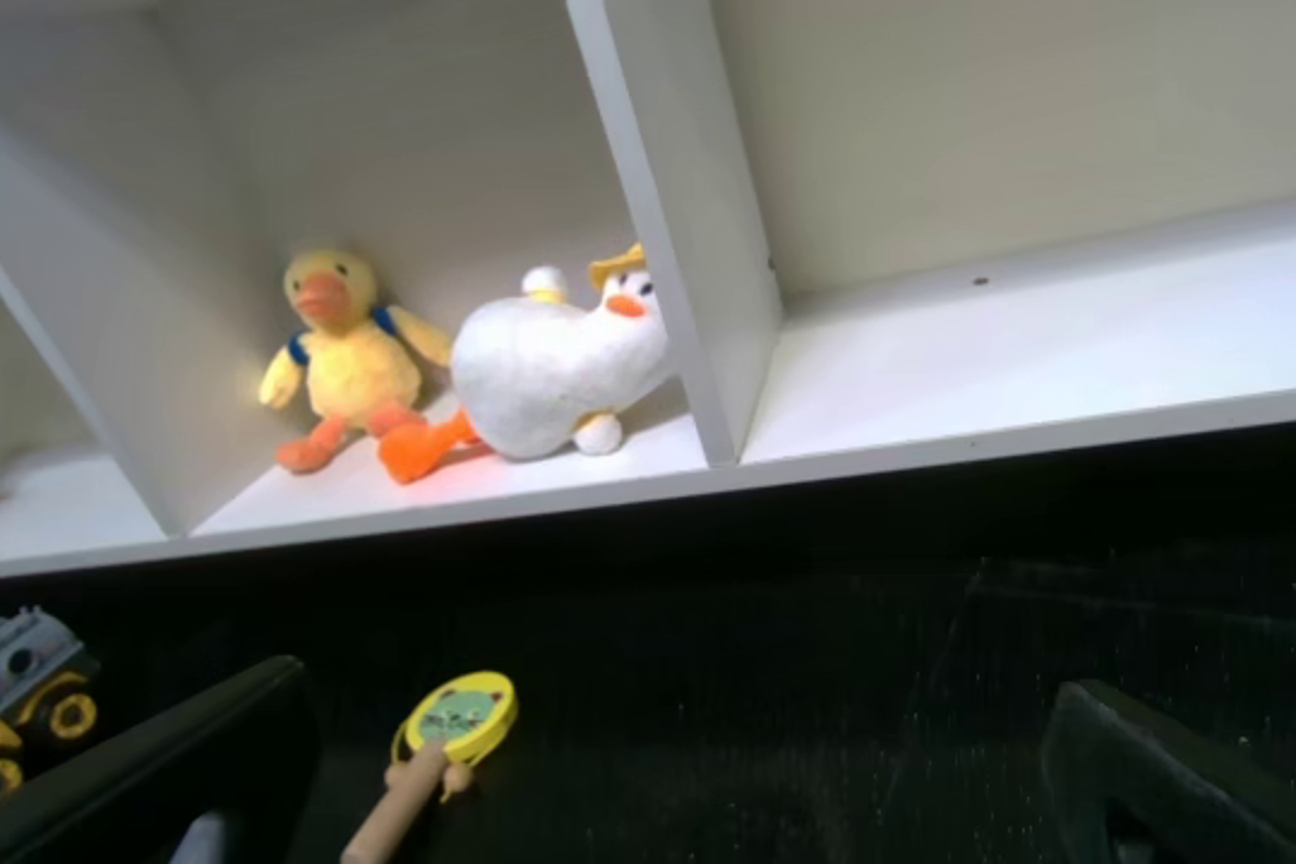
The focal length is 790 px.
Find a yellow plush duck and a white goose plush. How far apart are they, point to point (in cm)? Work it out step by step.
Yellow plush duck: at (351, 358), depth ≈ 45.9 cm
White goose plush: at (555, 363), depth ≈ 35.1 cm
Offset in the image plane ≈ 13.9 cm
Depth offset = 45.9 - 35.1 = 10.8 cm
Straight-line distance = sqrt(offset in the image plane^2 + depth offset^2) = sqrt(13.9^2 + 10.8^2) = 17.6 cm
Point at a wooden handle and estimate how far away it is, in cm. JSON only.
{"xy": [404, 800], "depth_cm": 30.9}
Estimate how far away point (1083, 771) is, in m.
0.090
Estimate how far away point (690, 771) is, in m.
0.305
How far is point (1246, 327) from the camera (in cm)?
30.8
